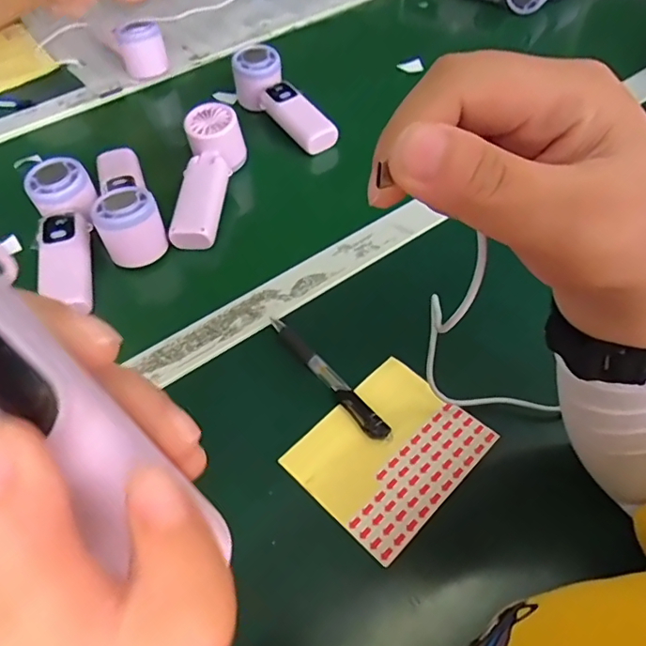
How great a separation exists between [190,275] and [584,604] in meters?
0.424

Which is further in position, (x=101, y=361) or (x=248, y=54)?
(x=248, y=54)

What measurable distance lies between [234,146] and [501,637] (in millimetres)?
489

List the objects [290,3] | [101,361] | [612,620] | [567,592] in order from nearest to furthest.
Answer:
[101,361] → [612,620] → [567,592] → [290,3]

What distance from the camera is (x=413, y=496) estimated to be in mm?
355

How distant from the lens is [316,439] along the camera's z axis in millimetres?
385

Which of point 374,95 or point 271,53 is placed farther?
point 374,95

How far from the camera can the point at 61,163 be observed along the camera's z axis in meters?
0.515

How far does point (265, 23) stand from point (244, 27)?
0.105 ft

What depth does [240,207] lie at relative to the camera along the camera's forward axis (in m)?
0.594

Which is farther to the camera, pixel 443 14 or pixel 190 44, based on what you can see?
pixel 443 14

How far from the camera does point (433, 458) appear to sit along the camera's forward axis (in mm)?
371

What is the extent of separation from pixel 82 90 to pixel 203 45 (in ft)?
0.600

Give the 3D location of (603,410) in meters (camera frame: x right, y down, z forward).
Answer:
(0.134, 0.042, 0.256)

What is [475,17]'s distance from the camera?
0.843 meters

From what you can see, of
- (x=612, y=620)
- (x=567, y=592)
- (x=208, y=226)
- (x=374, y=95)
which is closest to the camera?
(x=612, y=620)

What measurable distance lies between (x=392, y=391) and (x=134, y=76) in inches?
22.16

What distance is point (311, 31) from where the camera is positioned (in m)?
0.796

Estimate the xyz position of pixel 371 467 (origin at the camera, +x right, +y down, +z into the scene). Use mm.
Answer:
(33, 99, 369)

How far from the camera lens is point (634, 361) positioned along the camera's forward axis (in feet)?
0.727

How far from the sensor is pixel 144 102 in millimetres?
742

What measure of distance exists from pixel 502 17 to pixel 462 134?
2.697 feet

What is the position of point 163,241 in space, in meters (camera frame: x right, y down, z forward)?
(-0.151, -0.077, 0.510)
